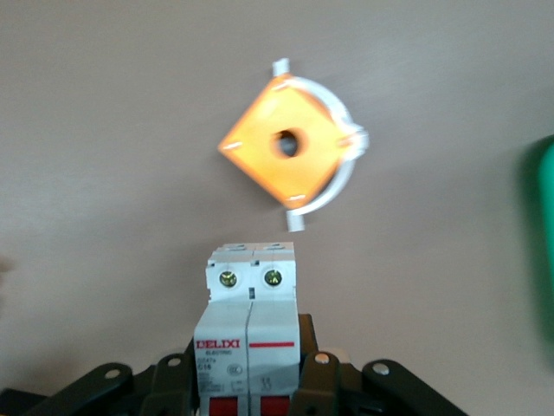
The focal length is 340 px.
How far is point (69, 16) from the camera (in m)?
0.295
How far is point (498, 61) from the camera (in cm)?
30.4
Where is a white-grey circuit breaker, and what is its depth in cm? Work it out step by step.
Pixel: (248, 324)
Endpoints: (194, 330), (299, 328)
Span in the image = sqrt((299 - 194)^2 + (330 - 328)^2) = 105 px
Physical span: about 3.6 cm
Distance from the camera = focal length * physical span / span in the image = 340 * 3.6 / 105 = 11.7 cm
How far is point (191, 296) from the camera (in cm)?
34.4
